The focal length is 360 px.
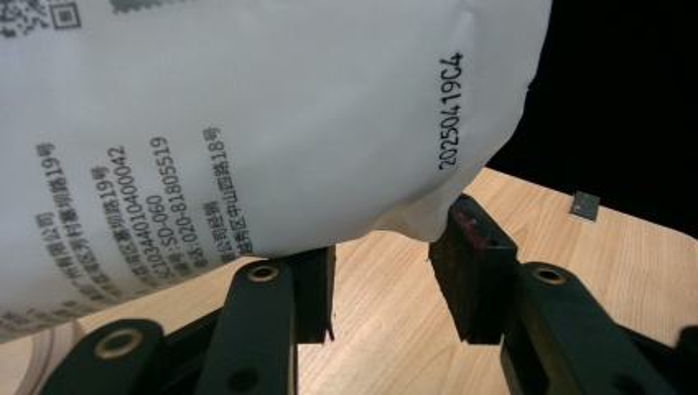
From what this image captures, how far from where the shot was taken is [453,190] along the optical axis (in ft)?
0.26

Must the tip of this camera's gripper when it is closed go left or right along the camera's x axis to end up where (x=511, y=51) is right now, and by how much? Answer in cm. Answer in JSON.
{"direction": "right", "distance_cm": 2.0}

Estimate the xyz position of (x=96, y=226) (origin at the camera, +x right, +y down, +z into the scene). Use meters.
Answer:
(-0.044, 0.005, 0.061)

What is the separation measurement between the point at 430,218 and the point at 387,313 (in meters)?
0.15

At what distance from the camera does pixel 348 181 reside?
0.221ft

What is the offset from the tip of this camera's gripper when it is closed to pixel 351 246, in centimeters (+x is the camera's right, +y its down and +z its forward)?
(-0.8, 2.9, 15.7)

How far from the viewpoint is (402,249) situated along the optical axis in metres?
0.27

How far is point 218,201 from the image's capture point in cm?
6.5

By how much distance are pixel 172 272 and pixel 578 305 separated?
7.5 cm

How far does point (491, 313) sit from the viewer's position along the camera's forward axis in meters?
0.08

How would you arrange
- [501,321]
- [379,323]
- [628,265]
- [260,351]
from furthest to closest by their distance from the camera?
[628,265], [379,323], [501,321], [260,351]

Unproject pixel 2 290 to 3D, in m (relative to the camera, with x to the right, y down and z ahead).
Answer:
(-0.059, 0.016, 0.060)

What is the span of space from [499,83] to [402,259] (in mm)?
207

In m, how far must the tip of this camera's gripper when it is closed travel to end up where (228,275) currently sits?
0.16

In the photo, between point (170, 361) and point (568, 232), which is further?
point (568, 232)

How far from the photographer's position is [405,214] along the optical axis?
0.273ft

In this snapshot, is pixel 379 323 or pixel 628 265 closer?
pixel 379 323

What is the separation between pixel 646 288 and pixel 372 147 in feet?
0.93

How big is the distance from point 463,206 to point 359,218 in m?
0.03

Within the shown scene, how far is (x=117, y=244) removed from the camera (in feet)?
0.21

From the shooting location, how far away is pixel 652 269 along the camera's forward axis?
0.874 feet

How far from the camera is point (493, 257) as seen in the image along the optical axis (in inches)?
2.87

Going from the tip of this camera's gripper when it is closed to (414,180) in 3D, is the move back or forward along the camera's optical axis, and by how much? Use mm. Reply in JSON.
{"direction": "back", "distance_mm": 42}

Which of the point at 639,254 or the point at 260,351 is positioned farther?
the point at 639,254

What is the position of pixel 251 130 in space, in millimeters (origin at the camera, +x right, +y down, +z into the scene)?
(-17, -11, 60)

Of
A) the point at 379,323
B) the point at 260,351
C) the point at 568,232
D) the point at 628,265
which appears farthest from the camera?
the point at 568,232

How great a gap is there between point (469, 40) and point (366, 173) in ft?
0.10
